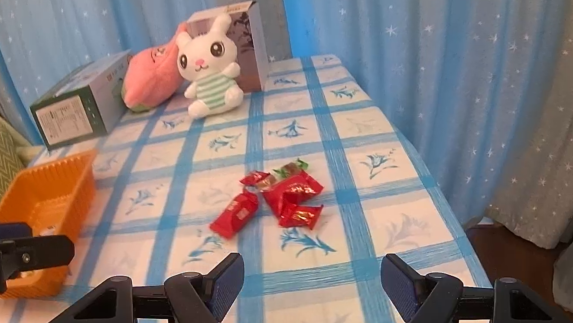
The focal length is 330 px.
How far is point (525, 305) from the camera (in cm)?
7.0
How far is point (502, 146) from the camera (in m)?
0.945
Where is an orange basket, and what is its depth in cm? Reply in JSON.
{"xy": [52, 196], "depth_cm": 45.5}
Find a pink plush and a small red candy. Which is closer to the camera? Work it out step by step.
Pink plush: pixel (153, 78), depth ≈ 61.7 cm
Small red candy: pixel (242, 208), depth ≈ 37.5 cm
Compare the depths: 37.5 < 61.7
Answer: small red candy
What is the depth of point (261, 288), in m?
0.317
